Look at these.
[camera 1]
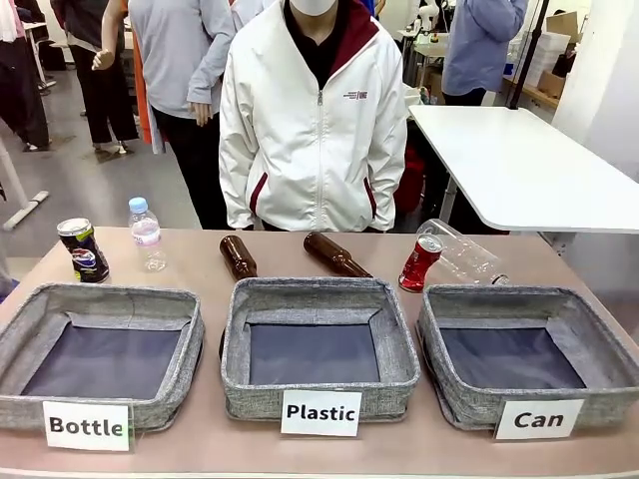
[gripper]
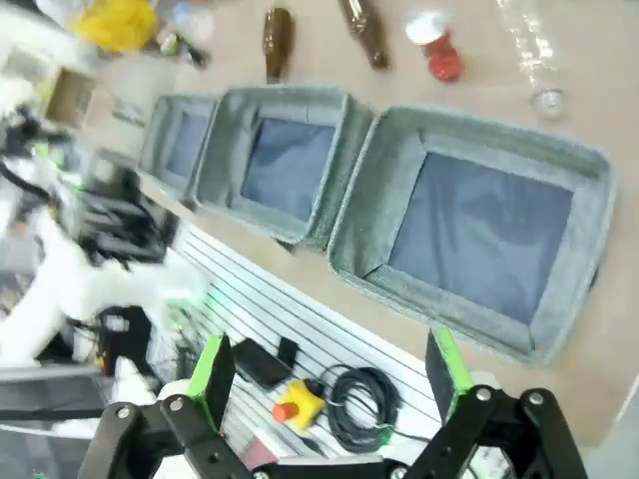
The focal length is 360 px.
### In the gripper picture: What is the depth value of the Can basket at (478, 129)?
35.9 centimeters.

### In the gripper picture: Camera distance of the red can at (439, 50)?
38.0 centimeters.

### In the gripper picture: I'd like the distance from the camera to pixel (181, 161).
84.4 centimeters.

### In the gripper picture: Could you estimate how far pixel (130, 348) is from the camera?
187.7 centimeters.

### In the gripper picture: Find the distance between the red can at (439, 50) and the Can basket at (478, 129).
11.5 centimeters.

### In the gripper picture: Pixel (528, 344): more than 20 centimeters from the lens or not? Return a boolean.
True

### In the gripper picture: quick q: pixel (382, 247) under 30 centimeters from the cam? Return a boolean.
False

